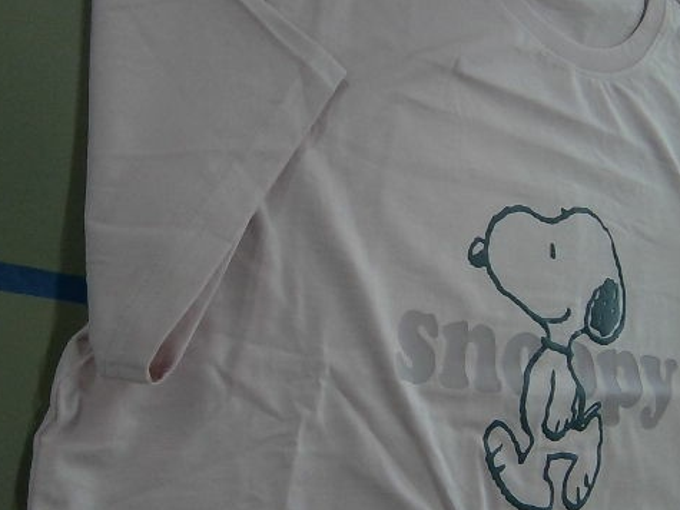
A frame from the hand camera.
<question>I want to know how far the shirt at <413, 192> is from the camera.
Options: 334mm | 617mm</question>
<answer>334mm</answer>
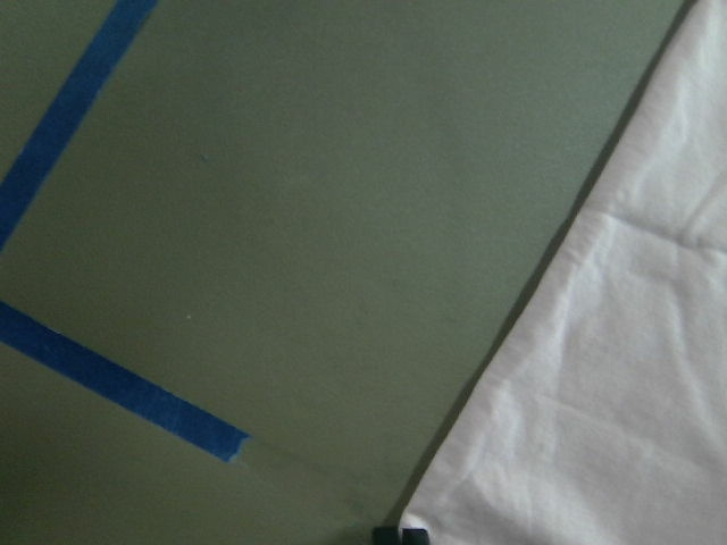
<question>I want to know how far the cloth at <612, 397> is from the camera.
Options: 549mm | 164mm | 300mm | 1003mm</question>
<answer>164mm</answer>
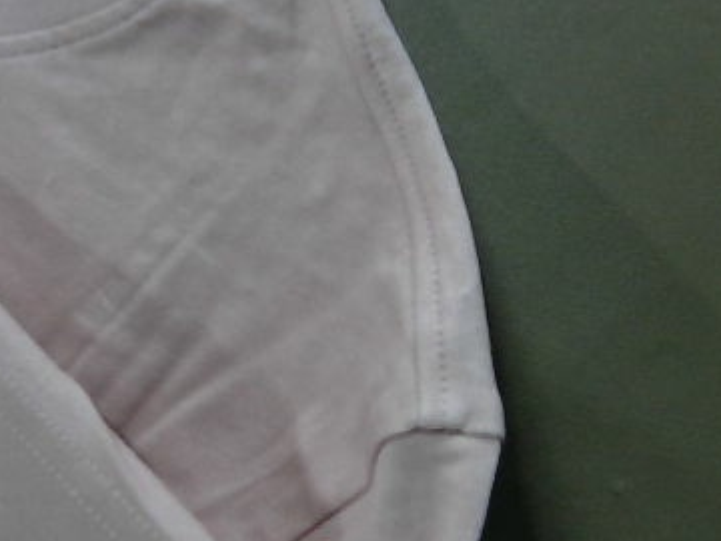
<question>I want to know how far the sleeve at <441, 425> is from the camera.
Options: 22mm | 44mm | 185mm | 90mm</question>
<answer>185mm</answer>
